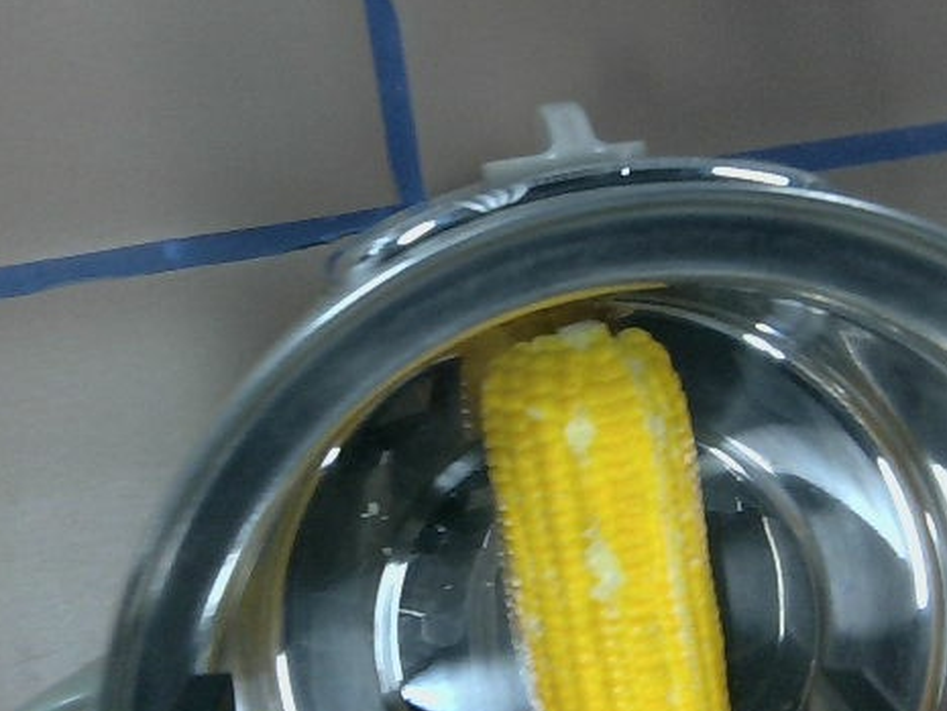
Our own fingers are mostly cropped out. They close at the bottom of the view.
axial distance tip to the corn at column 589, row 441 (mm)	63
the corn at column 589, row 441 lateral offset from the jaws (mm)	right by 21
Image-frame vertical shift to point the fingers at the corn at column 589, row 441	up
